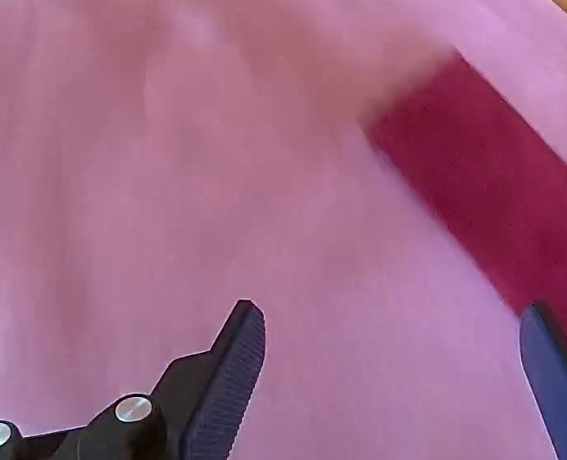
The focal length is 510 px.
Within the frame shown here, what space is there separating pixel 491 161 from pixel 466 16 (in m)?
0.126

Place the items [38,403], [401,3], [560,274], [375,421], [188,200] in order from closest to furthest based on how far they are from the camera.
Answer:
1. [38,403]
2. [375,421]
3. [188,200]
4. [560,274]
5. [401,3]

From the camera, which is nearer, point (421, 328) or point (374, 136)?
point (421, 328)

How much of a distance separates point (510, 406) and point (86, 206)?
0.164m

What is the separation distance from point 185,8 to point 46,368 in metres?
0.163

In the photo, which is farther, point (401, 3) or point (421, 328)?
point (401, 3)

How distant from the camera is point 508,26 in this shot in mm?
305

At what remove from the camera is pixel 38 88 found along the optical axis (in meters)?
0.178

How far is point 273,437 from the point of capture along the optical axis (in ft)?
0.468

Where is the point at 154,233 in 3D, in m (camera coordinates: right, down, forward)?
(-0.043, 0.002, 0.164)

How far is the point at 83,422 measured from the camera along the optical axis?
13.0 centimetres

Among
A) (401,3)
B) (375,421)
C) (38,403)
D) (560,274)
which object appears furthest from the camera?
(401,3)

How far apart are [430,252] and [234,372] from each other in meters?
0.114

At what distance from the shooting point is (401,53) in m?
0.247

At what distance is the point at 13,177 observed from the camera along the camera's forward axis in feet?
0.524

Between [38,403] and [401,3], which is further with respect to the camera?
[401,3]

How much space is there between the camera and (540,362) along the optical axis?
0.092 m

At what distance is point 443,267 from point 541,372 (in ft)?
0.320

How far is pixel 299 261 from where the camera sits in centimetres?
17.4

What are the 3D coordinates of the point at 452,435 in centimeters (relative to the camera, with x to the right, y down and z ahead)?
(5.4, 7.1, 15.5)

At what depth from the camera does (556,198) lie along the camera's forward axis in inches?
8.81

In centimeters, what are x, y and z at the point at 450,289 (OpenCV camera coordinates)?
(6.2, 2.3, 18.3)

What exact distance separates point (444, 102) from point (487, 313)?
0.111m
